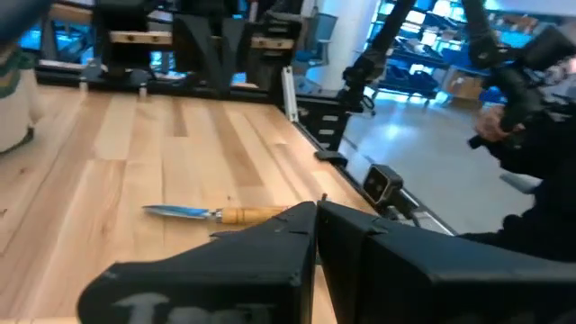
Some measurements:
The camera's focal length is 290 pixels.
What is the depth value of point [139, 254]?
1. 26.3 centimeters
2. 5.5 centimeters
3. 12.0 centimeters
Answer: 1. 26.3 centimeters
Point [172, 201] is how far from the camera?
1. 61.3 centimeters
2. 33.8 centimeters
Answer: 2. 33.8 centimeters
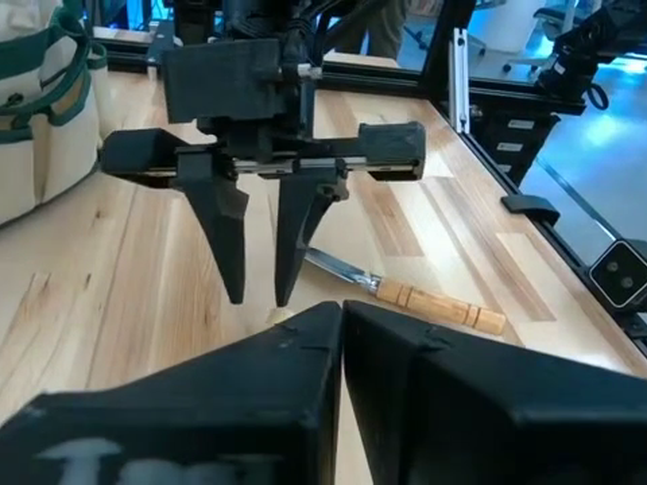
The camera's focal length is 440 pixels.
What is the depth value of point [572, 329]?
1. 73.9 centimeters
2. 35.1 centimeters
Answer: 2. 35.1 centimeters
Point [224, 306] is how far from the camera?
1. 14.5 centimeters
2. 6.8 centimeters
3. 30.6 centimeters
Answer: 3. 30.6 centimeters
